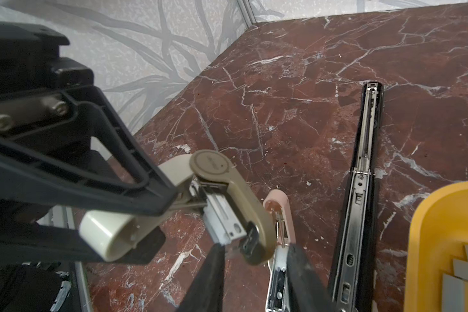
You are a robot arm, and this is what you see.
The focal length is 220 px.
1. After mirroring the image top-to-bottom, on which side of the gripper, right or left, would the long black stapler at (358,202) sit?
A. left
B. right
B.
2. With columns numbered from the right edge, is the column shift that would bring the long black stapler at (358,202) to the centre negative or positive?
A. negative
B. positive
B.
